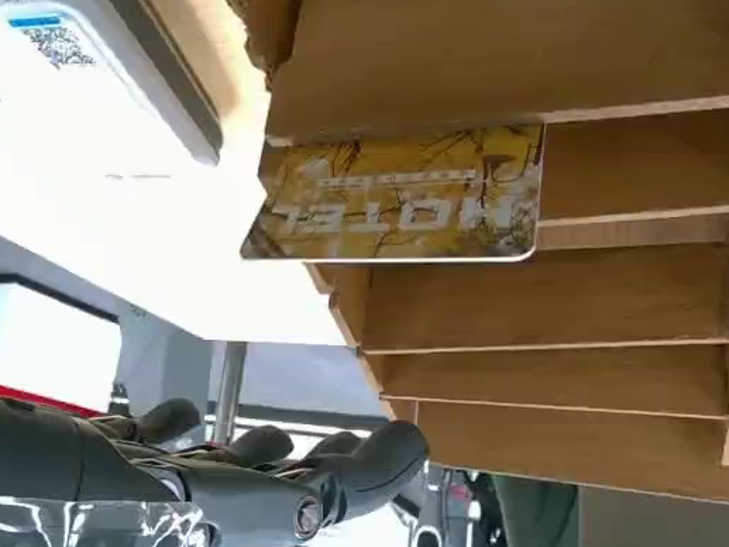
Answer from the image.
Give an estimate of the distance between the spot at pixel (697,65) and the gold hotel card at (399,195). Give it in centimeters. Just about 5.7cm.
Distance between the spot at pixel (432,420) and the spot at pixel (460,79) please
Give it in centimeters. Close to 14.9cm.
In this picture, how far from the camera is the gold hotel card at (399,195) (centimeters)? I'd estimate 12.4cm.
If I'm looking through this camera, how far away is the spot at pixel (697,65) (centimeters)? Its depth is about 12.1cm.
What's nearer the camera in this picture, the spot at pixel (460,79) or the spot at pixel (633,422)? The spot at pixel (460,79) is closer to the camera.
What is the distance between the camera and the spot at pixel (322,66) (centimeters)? Close to 14.8cm.
How far is the spot at pixel (432,420) from me, looking through this camera (centimeters)? Its depth is about 24.5cm.
Estimate how far from the lens the spot at pixel (588,74) is. Give it in centimeters. Depth: 12.7cm.
